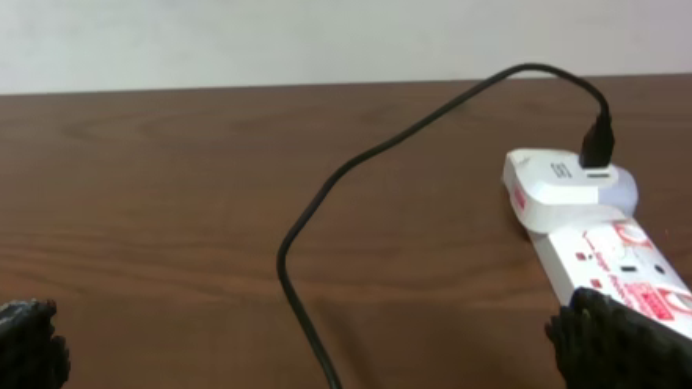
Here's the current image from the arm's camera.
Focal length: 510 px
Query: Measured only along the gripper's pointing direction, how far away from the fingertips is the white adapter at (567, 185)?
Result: Roughly 20.5 cm.
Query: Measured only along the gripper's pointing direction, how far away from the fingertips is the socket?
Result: Roughly 17.1 cm.
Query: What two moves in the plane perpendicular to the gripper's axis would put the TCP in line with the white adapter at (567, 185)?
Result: You'd move 16.6 cm to the right and 7.2 cm down.
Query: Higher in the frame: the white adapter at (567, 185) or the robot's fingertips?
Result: The white adapter at (567, 185) is higher in the frame.
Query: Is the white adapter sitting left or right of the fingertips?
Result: Confirmed: right.
